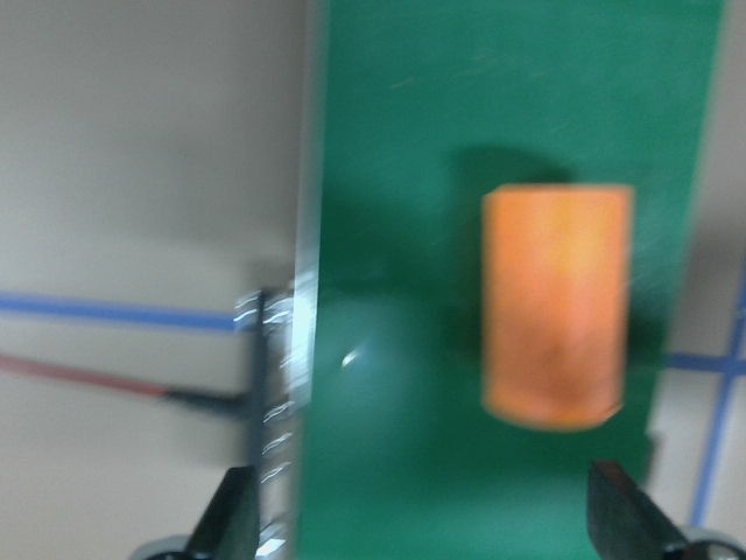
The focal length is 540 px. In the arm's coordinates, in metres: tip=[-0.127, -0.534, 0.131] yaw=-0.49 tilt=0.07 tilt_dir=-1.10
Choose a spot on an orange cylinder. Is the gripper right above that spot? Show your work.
Orange cylinder: at (555, 257)
Going straight down, the gripper lands at: (397, 394)
Offset right in the picture: about 0.058 m
Offset up in the picture: about 0.058 m
Picture right, in the arm's axes = (cos(yaw), sin(yaw)) = (cos(-0.49), sin(-0.49)) = (0.882, -0.471)
Picture up, in the arm's axes = (-sin(yaw), cos(yaw)) = (0.471, 0.882)
Move = offset right * picture right + offset up * picture up = 0.058 * (0.882, -0.471) + 0.058 * (0.471, 0.882) = (0.078, 0.024) m
Goal = tip + move = (-0.127, -0.534) + (0.078, 0.024) = (-0.049, -0.510) m
Length of the move = sqrt(0.078^2 + 0.024^2) = 0.082 m
Lined up (within 0.02 m)? 0.082 >= 0.02, so no
